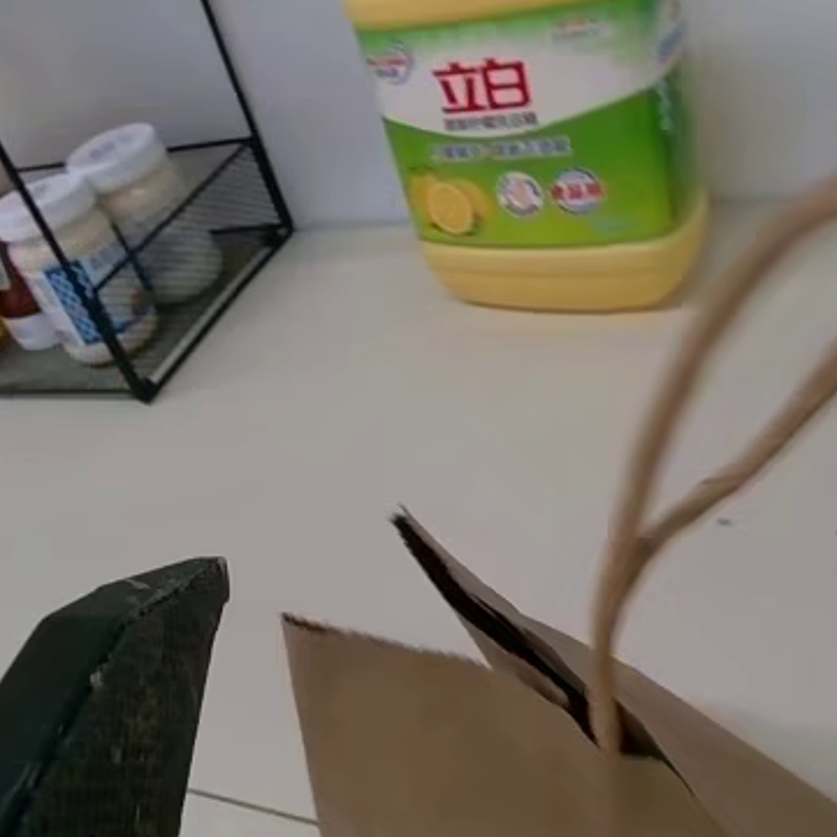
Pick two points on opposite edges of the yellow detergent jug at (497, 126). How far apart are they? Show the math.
Real span: about 14.2 cm
Opposite edges: (388, 136), (688, 109)
Span in the image = sqrt((688 - 388)^2 + (136 - 109)^2) = 301 px
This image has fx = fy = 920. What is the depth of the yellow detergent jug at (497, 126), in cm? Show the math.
Depth = focal length * real span / span in the image = 920 * 14.2 / 301 = 43.4 cm
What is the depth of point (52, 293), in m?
0.521
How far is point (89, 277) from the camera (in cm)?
51.8
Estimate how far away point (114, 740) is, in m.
0.072
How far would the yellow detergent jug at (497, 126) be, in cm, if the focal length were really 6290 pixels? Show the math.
Depth = focal length * real span / span in the image = 6290 * 14.2 / 301 = 296.7 cm
